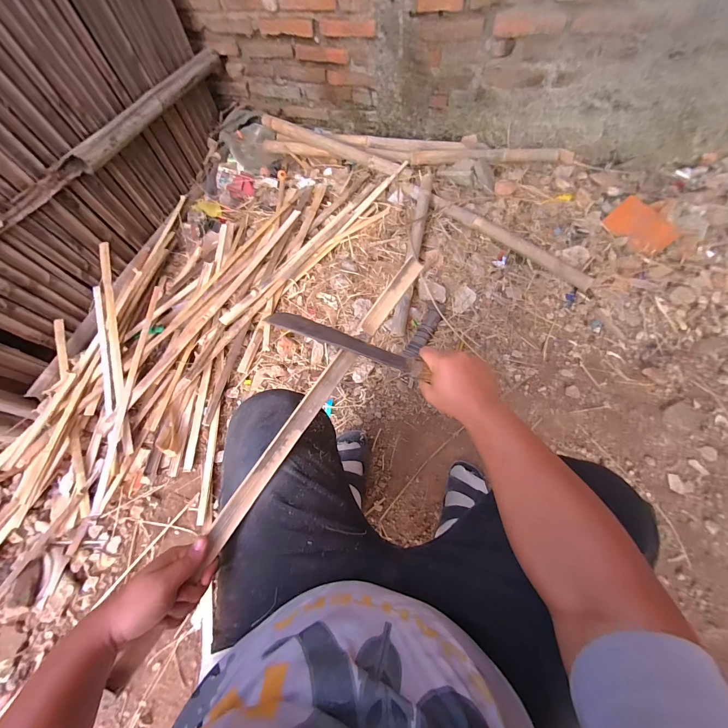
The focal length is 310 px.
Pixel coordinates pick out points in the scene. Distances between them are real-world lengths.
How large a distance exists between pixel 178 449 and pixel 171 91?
1.212 m

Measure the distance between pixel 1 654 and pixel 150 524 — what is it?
1.157 ft

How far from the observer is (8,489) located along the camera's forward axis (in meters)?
0.820

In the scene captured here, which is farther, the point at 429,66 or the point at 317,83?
the point at 317,83

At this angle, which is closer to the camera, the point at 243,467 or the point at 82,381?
the point at 243,467

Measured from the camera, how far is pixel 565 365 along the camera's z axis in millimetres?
910

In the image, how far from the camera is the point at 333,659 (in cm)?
26.9

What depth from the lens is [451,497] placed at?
2.340 feet

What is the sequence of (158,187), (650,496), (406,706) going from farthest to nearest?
(158,187)
(650,496)
(406,706)

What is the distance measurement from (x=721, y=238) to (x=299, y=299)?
1439 millimetres

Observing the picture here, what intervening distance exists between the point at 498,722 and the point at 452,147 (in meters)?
1.488

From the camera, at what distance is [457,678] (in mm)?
276

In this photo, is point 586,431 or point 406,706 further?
point 586,431

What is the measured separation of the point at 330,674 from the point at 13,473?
1.049 m

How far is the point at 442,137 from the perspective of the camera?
4.247ft

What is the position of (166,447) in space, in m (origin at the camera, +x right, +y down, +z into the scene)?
(-0.540, 0.229, 0.844)

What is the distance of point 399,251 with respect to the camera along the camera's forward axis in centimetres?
106.5

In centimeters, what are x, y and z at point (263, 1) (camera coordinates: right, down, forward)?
(-34.7, -125.6, 107.1)

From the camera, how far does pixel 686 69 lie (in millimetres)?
1003

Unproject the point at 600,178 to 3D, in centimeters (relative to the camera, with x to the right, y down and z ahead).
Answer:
(91.4, -71.8, 119.4)

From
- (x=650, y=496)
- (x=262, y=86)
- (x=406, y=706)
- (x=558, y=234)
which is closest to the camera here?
(x=406, y=706)

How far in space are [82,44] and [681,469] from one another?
1.942 m

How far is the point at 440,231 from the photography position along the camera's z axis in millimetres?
1077
